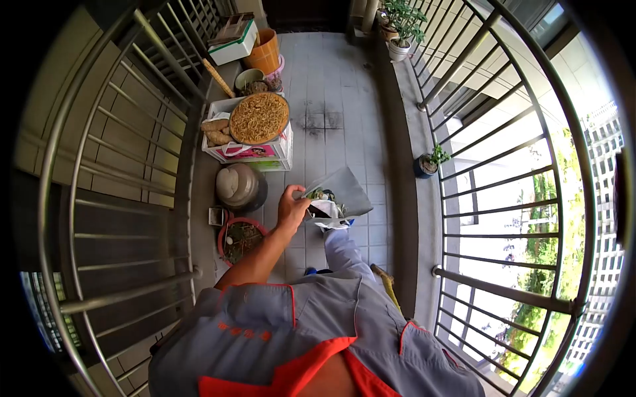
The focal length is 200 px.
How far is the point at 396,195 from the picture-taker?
143.9 centimetres

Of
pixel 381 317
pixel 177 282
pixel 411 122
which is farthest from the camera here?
pixel 411 122

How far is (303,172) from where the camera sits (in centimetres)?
150.7

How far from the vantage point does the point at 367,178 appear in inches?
60.80

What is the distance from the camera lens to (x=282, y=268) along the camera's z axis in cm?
135.4

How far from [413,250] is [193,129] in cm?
173.4

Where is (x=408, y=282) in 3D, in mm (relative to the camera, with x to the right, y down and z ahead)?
(638, 607, 1301)

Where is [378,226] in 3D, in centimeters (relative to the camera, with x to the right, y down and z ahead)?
(43.9, 20.6, 150.0)

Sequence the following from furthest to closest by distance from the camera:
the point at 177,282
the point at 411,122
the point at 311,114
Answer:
1. the point at 311,114
2. the point at 411,122
3. the point at 177,282

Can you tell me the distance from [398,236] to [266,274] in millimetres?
1209

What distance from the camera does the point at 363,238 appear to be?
1.472 metres

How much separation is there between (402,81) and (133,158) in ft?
8.208

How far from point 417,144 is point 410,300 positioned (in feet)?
3.685

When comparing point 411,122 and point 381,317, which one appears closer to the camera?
point 381,317

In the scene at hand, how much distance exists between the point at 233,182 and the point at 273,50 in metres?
1.166

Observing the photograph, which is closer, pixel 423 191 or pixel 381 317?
pixel 381 317

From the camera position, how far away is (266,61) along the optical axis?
129.6 centimetres

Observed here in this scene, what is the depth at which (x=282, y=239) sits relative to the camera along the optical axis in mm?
479

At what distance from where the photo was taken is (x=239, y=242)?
46.58 inches

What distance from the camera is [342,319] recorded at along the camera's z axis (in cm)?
26.1

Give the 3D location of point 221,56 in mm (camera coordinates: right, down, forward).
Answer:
(-881, -1266, 1308)

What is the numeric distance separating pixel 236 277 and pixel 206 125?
920 millimetres

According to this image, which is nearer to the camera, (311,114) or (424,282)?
(424,282)
